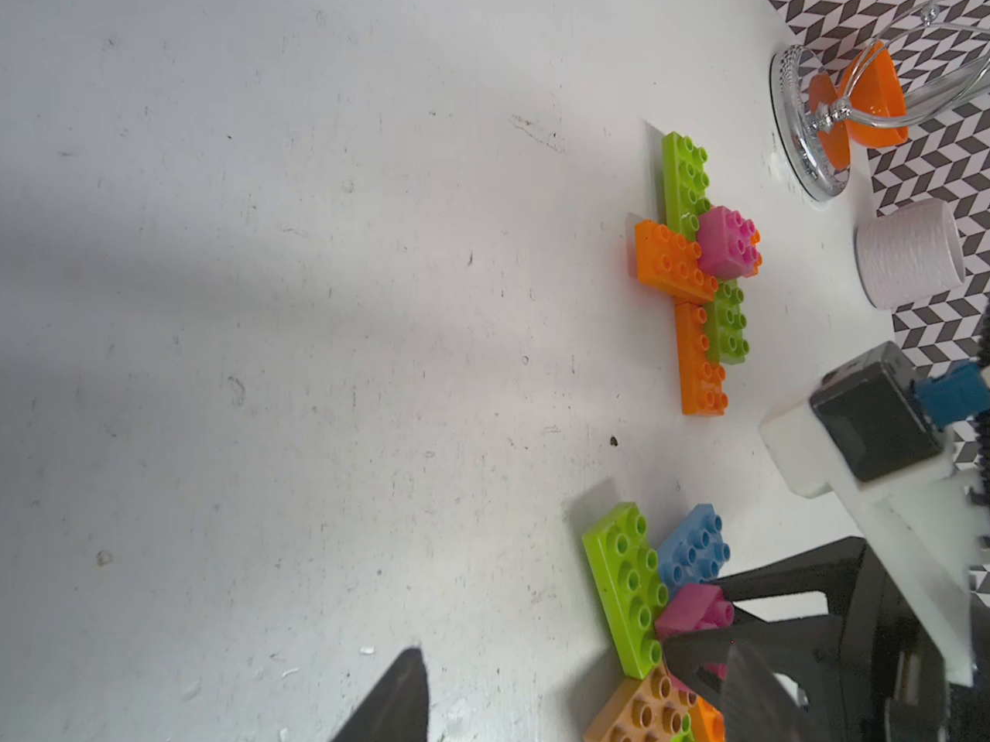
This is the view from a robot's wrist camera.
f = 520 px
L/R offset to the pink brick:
68 mm right
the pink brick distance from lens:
230 mm
